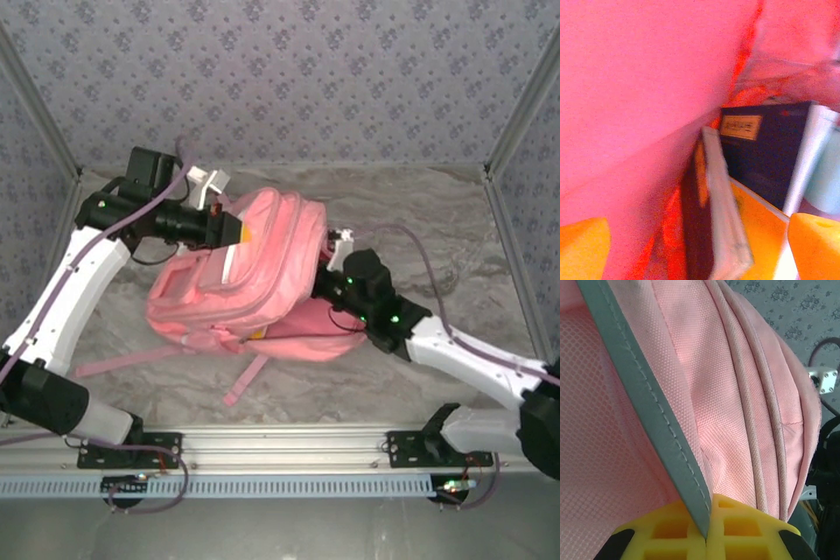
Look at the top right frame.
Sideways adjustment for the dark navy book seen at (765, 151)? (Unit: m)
0.069 m to the right
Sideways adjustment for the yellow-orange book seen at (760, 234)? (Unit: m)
0.051 m to the right
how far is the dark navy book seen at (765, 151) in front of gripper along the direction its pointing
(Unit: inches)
5.3 in
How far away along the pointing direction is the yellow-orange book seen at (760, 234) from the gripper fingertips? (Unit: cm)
6.5 cm
